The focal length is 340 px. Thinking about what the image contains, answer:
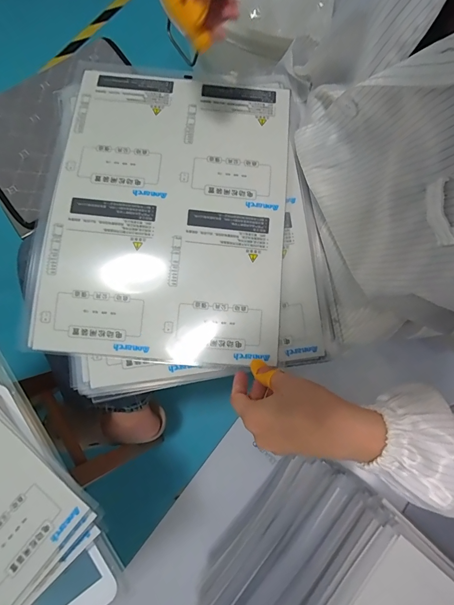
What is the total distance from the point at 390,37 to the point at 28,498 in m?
0.544

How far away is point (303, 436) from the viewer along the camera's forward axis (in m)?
0.280

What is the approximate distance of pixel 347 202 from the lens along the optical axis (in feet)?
1.132

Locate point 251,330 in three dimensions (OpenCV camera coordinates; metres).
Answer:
(0.028, 0.032, 0.394)

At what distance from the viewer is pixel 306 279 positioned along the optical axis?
419 mm

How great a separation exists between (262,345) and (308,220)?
6.58 inches

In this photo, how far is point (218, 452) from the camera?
1122 mm

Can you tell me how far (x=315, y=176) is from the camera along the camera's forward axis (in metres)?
0.371

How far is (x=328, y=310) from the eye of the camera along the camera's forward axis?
42.5cm

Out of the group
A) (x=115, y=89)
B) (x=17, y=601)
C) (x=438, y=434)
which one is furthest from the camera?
(x=115, y=89)

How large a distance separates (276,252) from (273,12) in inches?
18.98

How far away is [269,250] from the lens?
414 mm

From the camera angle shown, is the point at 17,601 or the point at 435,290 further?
the point at 17,601

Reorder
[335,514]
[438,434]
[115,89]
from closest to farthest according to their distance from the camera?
[438,434], [115,89], [335,514]

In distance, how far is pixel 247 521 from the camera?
0.847 m

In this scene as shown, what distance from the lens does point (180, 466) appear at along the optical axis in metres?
0.965

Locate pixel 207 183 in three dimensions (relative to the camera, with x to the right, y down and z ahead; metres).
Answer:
(-0.023, -0.147, 0.417)

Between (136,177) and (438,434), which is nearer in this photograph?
(438,434)

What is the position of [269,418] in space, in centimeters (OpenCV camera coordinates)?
(3.7, 9.9, 29.5)

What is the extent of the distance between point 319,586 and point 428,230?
1.700 ft

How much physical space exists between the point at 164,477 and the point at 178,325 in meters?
0.713

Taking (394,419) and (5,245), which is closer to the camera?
(394,419)

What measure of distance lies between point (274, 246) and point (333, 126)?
5.56 inches
